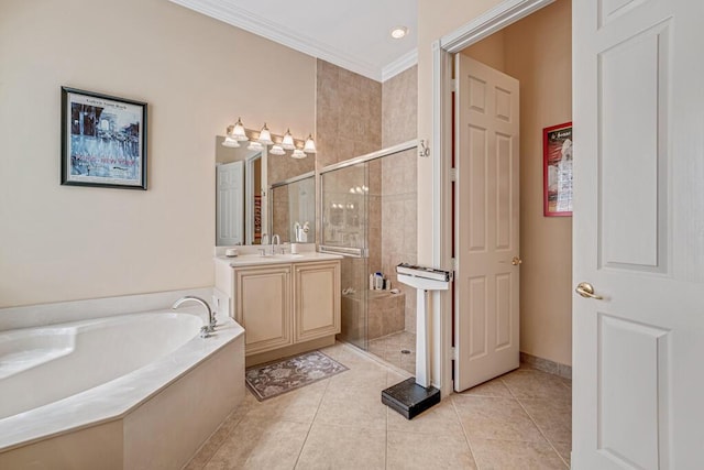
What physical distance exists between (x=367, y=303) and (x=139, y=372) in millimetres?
2099

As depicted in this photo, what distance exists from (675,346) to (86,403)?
2.21 m

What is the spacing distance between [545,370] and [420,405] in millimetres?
1302

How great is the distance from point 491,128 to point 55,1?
11.0 feet

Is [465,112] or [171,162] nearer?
[465,112]

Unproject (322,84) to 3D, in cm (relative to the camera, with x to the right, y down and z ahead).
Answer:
(-34, -178, 360)

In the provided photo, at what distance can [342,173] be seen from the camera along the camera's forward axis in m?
3.35

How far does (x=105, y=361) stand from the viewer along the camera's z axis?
7.02ft

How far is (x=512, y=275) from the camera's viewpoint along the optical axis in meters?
2.49

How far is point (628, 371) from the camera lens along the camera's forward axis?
1.16m

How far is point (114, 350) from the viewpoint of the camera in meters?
2.20

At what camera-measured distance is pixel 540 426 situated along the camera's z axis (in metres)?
1.82

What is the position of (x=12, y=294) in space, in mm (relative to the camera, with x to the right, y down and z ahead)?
(-2365, 414, 2131)

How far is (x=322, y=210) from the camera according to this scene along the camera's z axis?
3566 millimetres

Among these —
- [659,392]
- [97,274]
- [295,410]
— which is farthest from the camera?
[97,274]

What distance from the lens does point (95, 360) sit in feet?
6.91

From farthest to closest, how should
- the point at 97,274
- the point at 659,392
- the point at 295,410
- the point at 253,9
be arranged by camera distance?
the point at 253,9 > the point at 97,274 > the point at 295,410 > the point at 659,392

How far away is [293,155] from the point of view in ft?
11.0

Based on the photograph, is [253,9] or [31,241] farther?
[253,9]

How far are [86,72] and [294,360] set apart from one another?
2.85 meters

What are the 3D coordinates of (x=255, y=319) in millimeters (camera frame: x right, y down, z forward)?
(-808, 711, 2566)

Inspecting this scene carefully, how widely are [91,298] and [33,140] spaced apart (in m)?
1.21

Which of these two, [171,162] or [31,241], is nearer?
[31,241]
